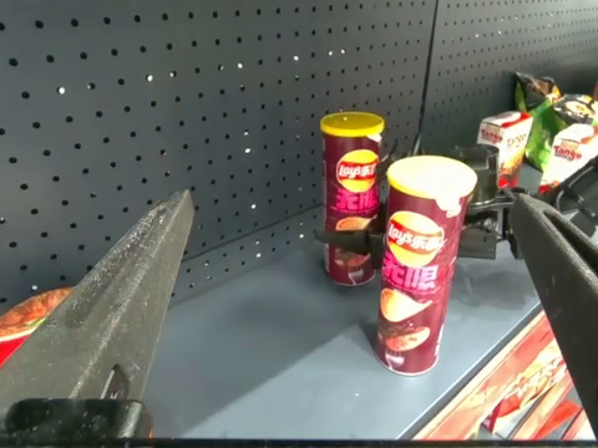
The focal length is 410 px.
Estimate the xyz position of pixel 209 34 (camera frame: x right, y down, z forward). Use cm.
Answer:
(-9.7, -20.8, 45.1)

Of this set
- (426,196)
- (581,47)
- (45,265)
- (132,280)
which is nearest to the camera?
(132,280)

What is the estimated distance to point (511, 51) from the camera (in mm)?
808

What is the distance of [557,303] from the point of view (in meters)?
0.100

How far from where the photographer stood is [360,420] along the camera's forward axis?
373mm

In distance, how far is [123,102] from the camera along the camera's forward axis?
0.424 meters

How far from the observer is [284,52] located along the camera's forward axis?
1.690ft

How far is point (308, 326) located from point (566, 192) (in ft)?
1.122

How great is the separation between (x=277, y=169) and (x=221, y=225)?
0.356ft

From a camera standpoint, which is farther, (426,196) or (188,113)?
(188,113)

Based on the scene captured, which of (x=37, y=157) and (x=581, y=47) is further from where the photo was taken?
(x=581, y=47)

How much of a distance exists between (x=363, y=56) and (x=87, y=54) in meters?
0.367

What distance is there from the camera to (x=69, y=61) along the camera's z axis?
1.259ft

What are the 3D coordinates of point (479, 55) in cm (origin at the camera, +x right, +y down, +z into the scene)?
(34.2, -31.9, 75.2)

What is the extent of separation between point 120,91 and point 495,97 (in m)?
0.743

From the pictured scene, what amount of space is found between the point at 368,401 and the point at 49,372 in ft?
1.211

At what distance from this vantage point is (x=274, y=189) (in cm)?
57.2

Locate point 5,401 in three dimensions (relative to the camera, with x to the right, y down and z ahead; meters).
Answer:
(-0.045, 0.028, 0.064)

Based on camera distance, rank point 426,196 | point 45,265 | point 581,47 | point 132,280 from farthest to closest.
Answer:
point 581,47 → point 45,265 → point 426,196 → point 132,280

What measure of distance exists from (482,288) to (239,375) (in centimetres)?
33.0

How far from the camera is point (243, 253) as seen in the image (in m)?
0.570

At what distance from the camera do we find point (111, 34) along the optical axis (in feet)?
1.299

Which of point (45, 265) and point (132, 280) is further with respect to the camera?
point (45, 265)
